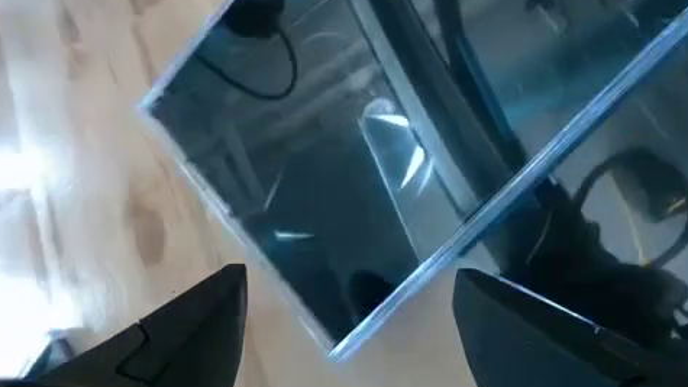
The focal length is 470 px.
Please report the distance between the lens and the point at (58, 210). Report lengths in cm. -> 23
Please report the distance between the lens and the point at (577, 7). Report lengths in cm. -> 14
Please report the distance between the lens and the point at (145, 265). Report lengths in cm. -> 20
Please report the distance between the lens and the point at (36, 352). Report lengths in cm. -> 22
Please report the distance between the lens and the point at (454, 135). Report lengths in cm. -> 14
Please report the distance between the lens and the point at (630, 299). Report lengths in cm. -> 12
